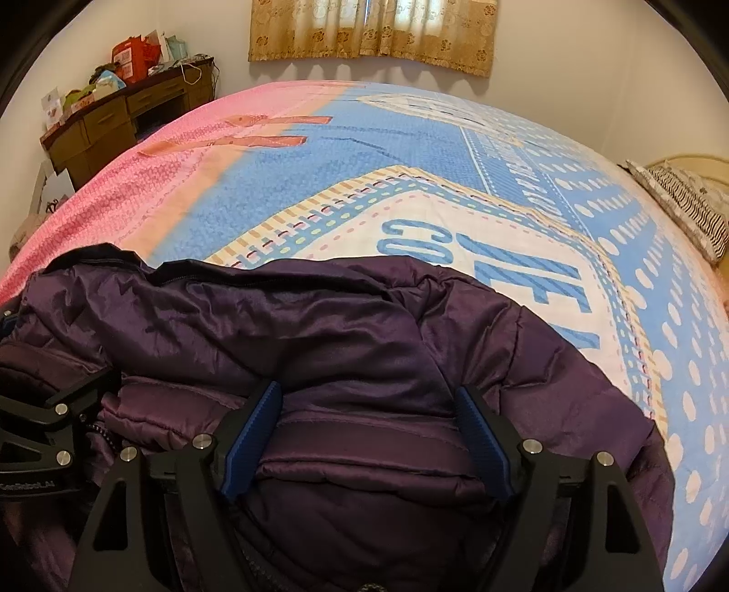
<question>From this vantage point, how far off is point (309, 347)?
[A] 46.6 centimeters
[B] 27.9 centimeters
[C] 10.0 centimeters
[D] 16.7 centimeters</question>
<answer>[C]</answer>
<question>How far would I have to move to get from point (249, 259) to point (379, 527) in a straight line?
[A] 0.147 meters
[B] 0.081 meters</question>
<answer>[A]</answer>
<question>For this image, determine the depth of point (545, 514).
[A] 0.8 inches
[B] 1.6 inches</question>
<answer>[B]</answer>
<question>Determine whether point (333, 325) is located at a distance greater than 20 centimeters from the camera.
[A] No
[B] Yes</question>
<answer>[A]</answer>
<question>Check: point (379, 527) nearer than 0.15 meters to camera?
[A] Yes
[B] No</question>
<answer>[A]</answer>
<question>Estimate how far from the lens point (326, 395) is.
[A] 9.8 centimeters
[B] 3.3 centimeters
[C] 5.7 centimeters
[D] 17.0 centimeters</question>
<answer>[A]</answer>
